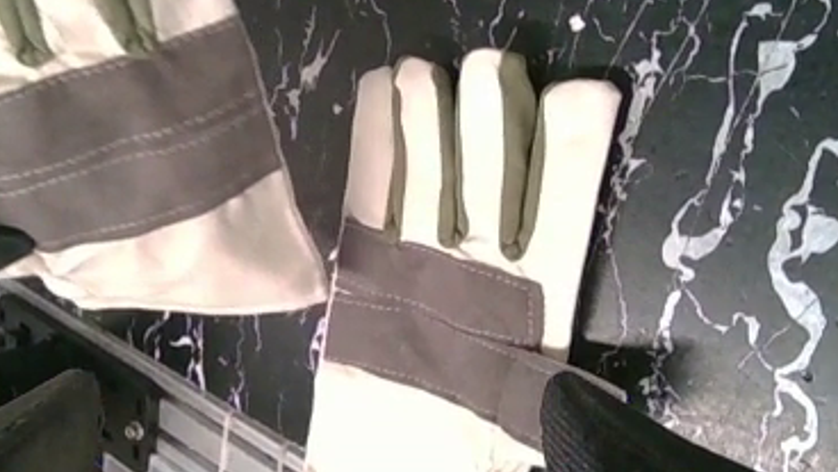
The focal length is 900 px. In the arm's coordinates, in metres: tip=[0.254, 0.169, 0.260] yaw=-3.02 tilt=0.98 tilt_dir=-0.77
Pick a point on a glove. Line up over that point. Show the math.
Glove: at (28, 12)
Spot straight below the gripper: (779, 250)
Gap right in the image ≈ -0.191 m
Gap up in the image ≈ 0.081 m
Image right, in the arm's axes = (cos(yaw), sin(yaw)) = (cos(-3.02), sin(-3.02)) = (-0.993, -0.121)
Image up, in the arm's axes = (-sin(yaw), cos(yaw)) = (0.121, -0.993)
Move = gap right × image right + gap up × image up = -0.191 × (-0.993, -0.121) + 0.081 × (0.121, -0.993) = (0.199, -0.057) m
Goal = tip + move = (0.254, 0.169) + (0.199, -0.057) = (0.453, 0.112) m
Distance to move = √(0.199² + (-0.057)²) = 0.207 m
Lined up to begin with (within 0.02 m)? 0.207 ≥ 0.02, so no
